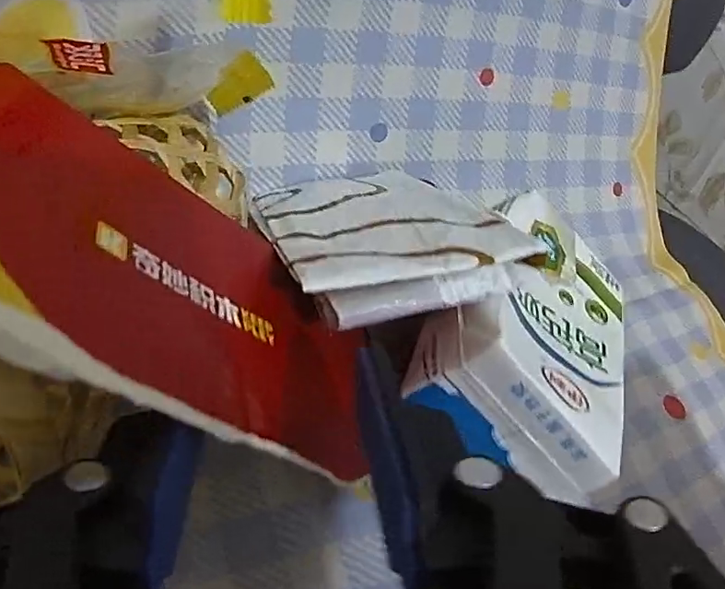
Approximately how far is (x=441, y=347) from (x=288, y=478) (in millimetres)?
57

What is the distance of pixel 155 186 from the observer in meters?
0.130

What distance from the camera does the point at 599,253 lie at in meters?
0.310

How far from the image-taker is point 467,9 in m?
0.235

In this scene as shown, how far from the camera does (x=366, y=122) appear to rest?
0.248 m

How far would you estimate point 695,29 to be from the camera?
327 mm

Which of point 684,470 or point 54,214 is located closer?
point 54,214

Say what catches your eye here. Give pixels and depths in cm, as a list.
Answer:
- folded paper (374, 236): 16.7 cm
- long red box (134, 236): 11.2 cm
- white milk carton (548, 346): 17.0 cm

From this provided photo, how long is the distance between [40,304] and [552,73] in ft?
0.920

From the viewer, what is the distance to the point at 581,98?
0.971ft

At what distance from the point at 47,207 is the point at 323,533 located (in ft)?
0.359

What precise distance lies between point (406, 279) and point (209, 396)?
63mm

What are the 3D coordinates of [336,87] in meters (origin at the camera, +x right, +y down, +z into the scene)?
(-0.010, -0.089, 0.232)

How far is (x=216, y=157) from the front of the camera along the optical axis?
0.170m

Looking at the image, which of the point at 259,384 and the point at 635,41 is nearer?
the point at 259,384

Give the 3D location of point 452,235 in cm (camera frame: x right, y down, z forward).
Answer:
(2.7, -1.7, 16.6)

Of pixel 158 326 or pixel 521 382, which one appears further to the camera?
pixel 521 382

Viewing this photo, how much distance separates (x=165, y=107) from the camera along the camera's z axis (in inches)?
6.24
